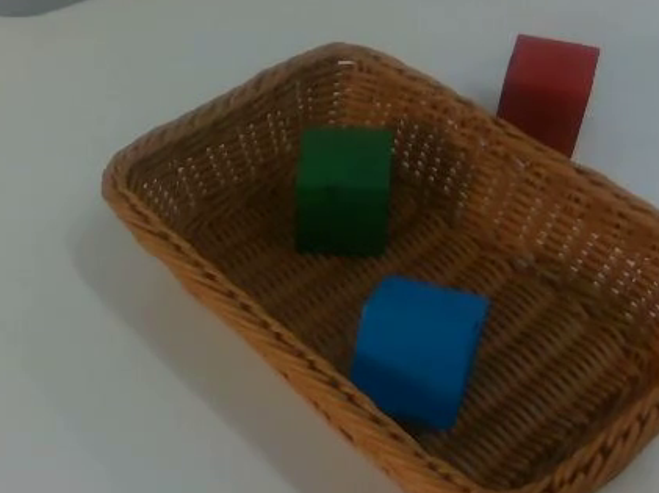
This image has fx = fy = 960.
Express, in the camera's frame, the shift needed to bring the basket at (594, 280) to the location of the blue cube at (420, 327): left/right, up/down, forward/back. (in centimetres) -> Left by 11 cm, then down by 3 cm, then back by 8 cm
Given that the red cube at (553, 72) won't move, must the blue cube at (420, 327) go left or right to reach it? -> Right
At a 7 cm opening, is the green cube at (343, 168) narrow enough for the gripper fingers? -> Yes
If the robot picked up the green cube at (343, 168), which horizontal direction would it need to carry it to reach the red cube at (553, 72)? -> Right
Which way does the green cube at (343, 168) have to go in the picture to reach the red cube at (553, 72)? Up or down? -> Up
